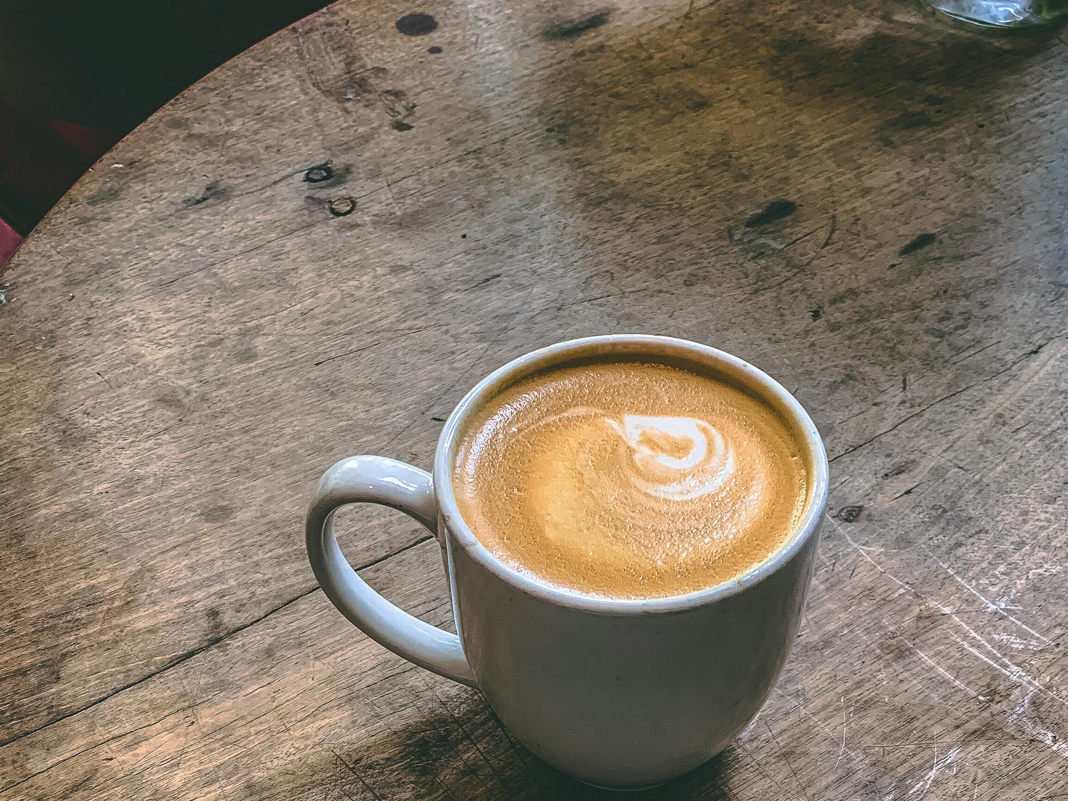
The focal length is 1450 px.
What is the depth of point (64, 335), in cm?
48.3
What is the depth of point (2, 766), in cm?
36.6
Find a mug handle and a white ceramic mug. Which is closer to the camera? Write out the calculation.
Mug handle: at (349, 580), depth ≈ 35.3 cm
White ceramic mug: at (570, 638), depth ≈ 30.4 cm
Compare the depths: 30.4 < 35.3
Answer: white ceramic mug
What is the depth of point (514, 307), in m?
0.494
